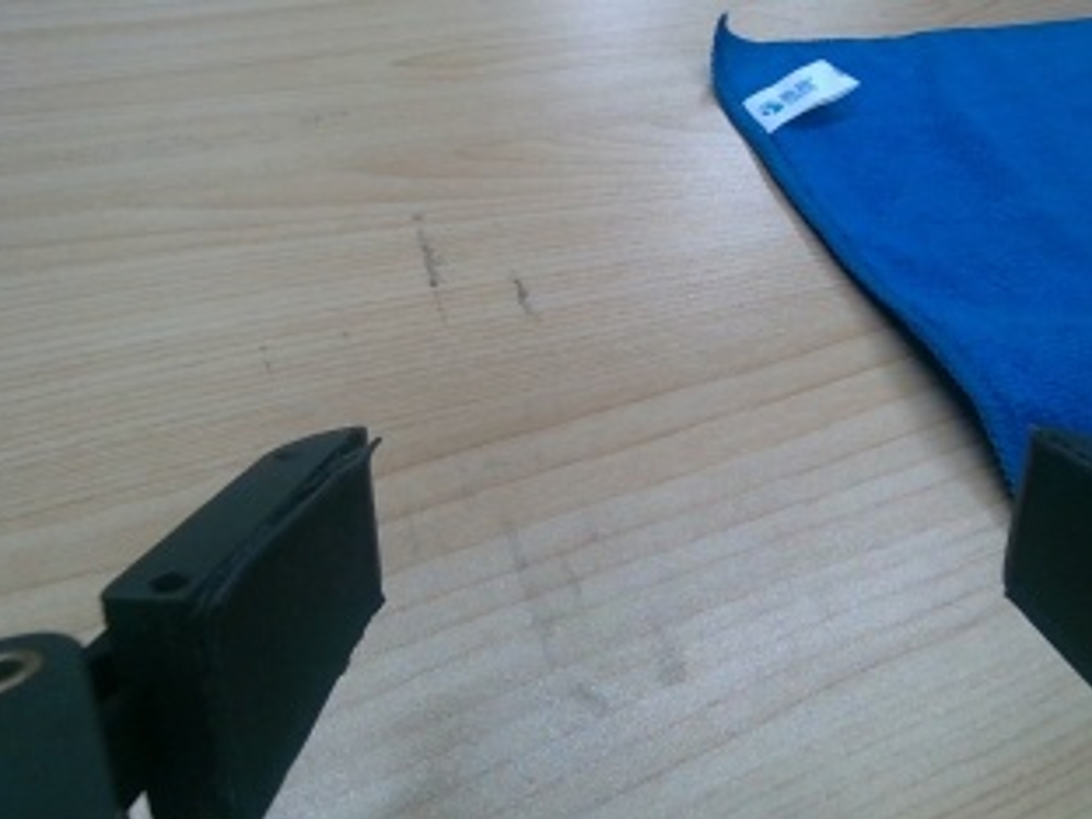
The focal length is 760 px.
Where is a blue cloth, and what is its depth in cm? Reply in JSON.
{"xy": [1069, 183], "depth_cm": 24.3}
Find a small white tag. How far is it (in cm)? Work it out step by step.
Pixel: (817, 82)
Edge pixels: (754, 116), (841, 72)
Size in the image = √((841 - 754)² + (116 - 72)²) = 97 px
True size ≈ 3.4 cm
Distance = focal length × true size / size in the image = 760 × 3.4 / 97 = 26.6 cm
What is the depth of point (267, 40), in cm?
25.9
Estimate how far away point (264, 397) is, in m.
0.17
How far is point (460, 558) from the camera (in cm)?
15.3
